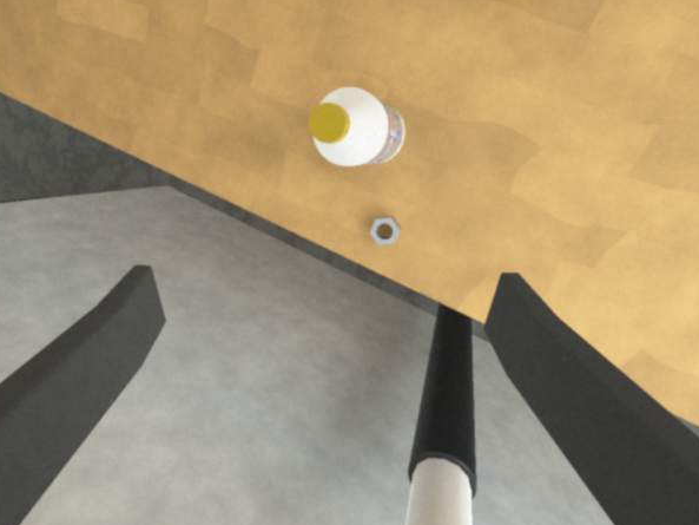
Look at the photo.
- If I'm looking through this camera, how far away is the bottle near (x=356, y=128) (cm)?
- 31.3cm
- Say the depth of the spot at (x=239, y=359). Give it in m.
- 0.773m
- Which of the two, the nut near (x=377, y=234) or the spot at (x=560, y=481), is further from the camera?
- The spot at (x=560, y=481)
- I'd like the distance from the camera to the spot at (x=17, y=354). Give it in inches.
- 22.6in
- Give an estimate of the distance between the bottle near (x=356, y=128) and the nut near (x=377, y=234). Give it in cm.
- 18.3cm
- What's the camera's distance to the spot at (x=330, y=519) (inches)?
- 21.8in
